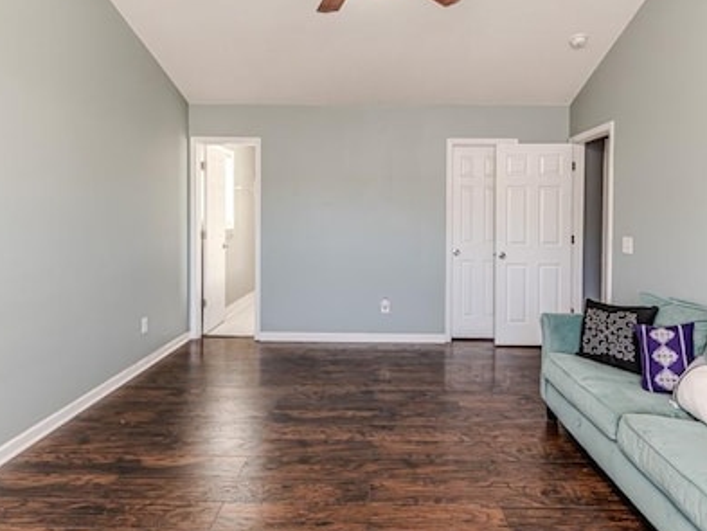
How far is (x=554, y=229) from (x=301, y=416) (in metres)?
3.04

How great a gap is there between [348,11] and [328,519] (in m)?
3.32

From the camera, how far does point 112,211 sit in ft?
12.1

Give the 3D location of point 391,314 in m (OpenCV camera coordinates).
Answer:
(0.40, 0.47, 5.09)

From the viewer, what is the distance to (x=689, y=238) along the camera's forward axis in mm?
2947

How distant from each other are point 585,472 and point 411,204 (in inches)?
118

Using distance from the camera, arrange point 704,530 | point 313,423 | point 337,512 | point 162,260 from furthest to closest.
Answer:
point 162,260 → point 313,423 → point 337,512 → point 704,530

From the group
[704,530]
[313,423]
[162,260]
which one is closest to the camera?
[704,530]

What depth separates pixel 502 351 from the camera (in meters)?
4.75

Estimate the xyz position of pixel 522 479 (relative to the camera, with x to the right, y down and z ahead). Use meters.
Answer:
(0.84, 1.04, 2.50)

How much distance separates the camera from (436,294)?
16.5 ft

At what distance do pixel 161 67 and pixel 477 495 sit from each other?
4146 mm

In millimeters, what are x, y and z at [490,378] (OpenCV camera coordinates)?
(1101, 885, 3979)

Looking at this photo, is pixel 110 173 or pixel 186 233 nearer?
pixel 110 173

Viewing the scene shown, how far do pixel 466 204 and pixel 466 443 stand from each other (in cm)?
272

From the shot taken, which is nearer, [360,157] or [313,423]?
[313,423]

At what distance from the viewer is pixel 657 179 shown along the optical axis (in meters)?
3.26

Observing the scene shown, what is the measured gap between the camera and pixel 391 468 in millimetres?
2626

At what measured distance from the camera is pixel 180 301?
500cm

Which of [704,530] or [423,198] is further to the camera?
[423,198]

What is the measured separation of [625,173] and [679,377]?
1856 millimetres

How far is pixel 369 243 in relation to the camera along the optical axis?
503cm

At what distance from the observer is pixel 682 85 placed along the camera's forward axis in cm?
291
